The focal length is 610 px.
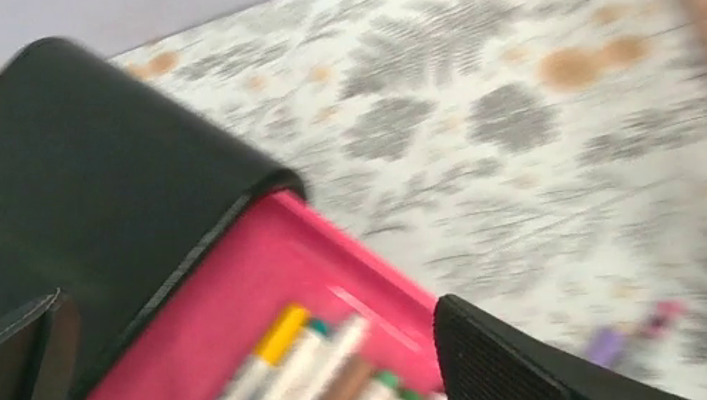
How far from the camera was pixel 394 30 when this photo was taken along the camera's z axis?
0.539 meters

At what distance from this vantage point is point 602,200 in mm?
432

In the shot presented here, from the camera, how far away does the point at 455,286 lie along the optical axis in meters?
0.419

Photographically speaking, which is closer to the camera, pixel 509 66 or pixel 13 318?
pixel 13 318

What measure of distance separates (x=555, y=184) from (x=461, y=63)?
0.422 ft

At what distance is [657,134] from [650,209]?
0.059 m

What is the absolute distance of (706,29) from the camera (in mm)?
474

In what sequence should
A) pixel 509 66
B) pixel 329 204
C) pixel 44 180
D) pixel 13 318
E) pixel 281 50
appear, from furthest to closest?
pixel 281 50
pixel 509 66
pixel 329 204
pixel 44 180
pixel 13 318

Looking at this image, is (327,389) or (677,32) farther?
(677,32)

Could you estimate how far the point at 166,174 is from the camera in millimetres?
273

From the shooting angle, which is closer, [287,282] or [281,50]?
[287,282]

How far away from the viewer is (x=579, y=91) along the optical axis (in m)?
0.476

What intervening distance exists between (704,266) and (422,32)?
272mm

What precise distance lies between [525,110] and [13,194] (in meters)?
0.356

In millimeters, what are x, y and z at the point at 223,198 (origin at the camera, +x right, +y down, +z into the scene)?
(-57, -1, 263)

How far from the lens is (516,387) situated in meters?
0.104

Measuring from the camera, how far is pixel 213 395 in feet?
0.915

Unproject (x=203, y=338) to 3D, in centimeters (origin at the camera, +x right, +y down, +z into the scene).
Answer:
(-7.3, 6.7, 28.7)

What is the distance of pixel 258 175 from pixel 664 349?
264 millimetres

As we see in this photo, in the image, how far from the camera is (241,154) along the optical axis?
0.923 feet

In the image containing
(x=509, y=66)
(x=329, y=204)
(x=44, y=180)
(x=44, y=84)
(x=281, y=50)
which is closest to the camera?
(x=44, y=180)

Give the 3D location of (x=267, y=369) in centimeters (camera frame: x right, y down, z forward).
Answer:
(-4.0, 7.9, 28.0)

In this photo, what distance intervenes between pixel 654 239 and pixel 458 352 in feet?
1.067
